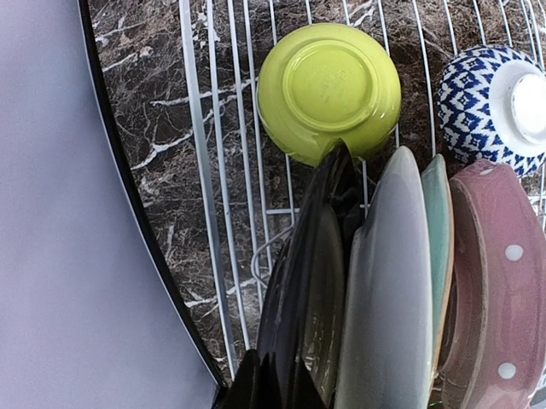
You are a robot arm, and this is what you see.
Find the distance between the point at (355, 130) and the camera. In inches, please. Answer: Approximately 6.7 in
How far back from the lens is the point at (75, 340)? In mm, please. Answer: Approximately 212 mm
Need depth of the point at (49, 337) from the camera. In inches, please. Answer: Approximately 7.4 in
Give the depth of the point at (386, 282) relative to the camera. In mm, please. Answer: Approximately 86 mm
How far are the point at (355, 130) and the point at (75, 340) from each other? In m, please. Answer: Approximately 0.291 m
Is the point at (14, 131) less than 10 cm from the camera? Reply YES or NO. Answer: NO
